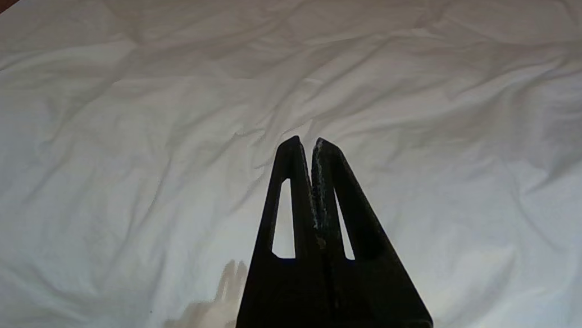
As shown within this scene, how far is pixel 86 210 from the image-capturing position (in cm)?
41.2

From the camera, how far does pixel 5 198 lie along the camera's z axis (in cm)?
42.4

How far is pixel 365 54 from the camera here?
0.550 metres

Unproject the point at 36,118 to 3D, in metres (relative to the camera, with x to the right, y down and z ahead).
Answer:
(-0.333, -0.059, 0.467)

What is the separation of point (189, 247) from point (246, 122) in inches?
6.38

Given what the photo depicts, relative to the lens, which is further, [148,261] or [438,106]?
[438,106]

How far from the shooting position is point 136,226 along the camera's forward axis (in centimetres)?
39.8

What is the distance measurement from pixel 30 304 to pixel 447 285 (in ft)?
1.607

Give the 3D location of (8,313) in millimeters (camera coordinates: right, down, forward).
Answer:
(-359, 189, 453)

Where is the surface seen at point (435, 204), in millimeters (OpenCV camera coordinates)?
(150, 42, 384)

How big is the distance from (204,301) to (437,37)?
0.562m

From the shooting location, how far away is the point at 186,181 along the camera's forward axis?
0.404 m

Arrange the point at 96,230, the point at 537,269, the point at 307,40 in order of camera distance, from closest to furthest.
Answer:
the point at 537,269, the point at 96,230, the point at 307,40

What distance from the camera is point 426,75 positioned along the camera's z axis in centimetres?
51.4

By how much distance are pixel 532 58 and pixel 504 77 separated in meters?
0.089

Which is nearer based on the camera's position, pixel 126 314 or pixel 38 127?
pixel 126 314

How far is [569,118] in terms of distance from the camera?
17.77 inches

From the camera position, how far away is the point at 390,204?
1.281ft

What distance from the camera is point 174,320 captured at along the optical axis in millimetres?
398

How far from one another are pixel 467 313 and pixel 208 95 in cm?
38.6

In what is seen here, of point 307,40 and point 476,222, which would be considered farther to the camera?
point 307,40

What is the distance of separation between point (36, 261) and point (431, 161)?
0.470m

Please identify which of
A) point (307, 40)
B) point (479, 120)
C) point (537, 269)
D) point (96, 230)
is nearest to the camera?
point (537, 269)
